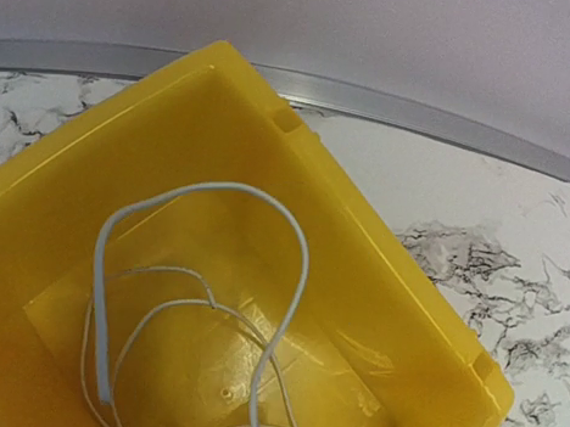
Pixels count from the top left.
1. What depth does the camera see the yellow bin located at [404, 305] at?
Approximately 10.5 centimeters.
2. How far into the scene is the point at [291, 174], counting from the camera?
Approximately 11.5 centimeters.
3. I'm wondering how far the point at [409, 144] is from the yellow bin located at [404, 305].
Approximately 13.5 centimeters.
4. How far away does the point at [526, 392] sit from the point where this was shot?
Approximately 18.5 centimeters.
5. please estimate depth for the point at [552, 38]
Approximately 17.0 centimeters.
